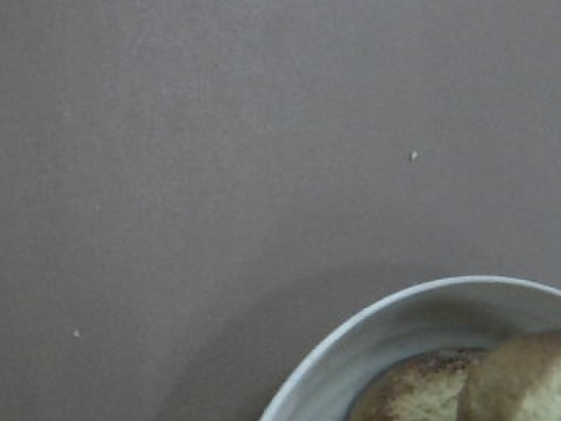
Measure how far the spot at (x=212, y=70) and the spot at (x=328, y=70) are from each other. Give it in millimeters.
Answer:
approx 44 millimetres
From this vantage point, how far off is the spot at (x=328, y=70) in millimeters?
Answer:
Somewhere near 259 millimetres.
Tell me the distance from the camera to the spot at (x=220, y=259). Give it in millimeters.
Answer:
The depth is 215 millimetres.
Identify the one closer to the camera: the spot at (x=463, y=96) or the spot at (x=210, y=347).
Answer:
The spot at (x=210, y=347) is nearer the lens.
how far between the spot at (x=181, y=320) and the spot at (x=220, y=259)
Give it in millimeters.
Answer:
I'd say 22 millimetres.
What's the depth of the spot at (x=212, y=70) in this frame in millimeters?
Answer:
237 millimetres, roughly.
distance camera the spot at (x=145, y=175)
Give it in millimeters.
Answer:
The spot at (x=145, y=175) sits about 213 millimetres away.
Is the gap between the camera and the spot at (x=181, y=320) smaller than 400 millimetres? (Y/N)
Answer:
Y
